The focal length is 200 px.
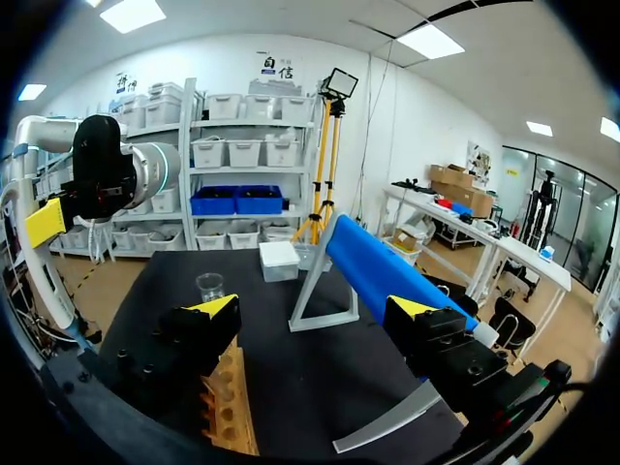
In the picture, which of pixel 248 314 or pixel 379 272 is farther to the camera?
pixel 248 314

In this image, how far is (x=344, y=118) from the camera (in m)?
2.231

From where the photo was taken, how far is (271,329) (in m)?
0.405

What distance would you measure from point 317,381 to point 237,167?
1.652 meters

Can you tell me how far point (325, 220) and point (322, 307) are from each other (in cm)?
162.4

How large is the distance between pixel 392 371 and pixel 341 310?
0.210 m

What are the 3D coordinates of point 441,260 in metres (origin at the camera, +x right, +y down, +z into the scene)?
(1.433, 0.380, 1.968)

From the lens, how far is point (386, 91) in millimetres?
2237

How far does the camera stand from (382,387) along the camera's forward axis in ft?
0.896

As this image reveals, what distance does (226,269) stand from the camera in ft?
1.955

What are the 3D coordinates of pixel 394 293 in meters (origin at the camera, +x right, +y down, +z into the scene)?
(0.081, 0.067, 0.187)

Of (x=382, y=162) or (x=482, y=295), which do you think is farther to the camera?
(x=382, y=162)

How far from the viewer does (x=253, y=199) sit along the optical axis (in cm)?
170.5

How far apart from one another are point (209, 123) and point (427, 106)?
306.7 cm

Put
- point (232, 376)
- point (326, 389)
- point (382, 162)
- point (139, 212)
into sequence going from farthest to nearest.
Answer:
point (382, 162)
point (139, 212)
point (326, 389)
point (232, 376)

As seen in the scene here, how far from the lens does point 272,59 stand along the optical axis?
173.1 cm

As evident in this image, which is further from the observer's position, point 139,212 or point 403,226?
point 403,226

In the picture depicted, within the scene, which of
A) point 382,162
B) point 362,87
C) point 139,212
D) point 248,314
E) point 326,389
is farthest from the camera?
point 382,162

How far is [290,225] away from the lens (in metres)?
2.430

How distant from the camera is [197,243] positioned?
178.3 centimetres

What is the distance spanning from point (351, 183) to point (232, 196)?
1461 millimetres

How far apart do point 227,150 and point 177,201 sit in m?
0.733

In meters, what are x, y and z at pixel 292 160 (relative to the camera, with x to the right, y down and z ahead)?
(-0.193, -0.574, 1.708)
